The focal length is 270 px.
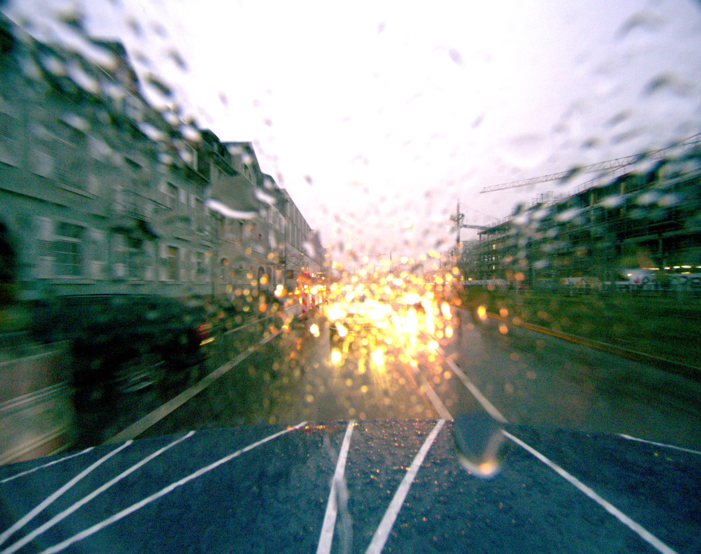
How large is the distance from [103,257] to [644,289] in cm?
5442

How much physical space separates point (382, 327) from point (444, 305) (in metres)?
12.7

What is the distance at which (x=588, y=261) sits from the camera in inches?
1928

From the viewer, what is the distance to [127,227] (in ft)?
39.5

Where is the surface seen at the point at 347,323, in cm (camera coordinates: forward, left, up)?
(796, 7, -142)

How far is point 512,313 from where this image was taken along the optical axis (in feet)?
50.3

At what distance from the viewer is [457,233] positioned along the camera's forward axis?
2566 centimetres

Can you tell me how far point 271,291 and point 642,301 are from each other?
39.2 meters

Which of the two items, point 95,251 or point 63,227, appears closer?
point 63,227

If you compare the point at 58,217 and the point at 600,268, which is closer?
the point at 58,217

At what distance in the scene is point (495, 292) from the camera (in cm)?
4915

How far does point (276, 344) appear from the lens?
308 inches

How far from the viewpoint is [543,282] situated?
5830 centimetres

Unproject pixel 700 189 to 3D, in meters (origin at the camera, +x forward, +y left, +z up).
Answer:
(34.00, -44.79, 11.09)

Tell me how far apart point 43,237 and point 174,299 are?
693 cm

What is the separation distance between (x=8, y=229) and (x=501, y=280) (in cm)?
7672

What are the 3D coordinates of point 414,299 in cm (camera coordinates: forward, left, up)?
(2044, -499, -179)

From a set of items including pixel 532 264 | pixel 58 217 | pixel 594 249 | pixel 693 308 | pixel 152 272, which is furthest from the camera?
pixel 532 264

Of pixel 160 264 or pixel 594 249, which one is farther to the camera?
pixel 594 249

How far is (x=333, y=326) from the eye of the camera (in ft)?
26.7

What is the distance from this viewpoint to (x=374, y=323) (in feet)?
29.1

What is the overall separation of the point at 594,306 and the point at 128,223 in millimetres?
32935

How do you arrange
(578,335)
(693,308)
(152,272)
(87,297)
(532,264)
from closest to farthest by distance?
1. (578,335)
2. (87,297)
3. (152,272)
4. (693,308)
5. (532,264)
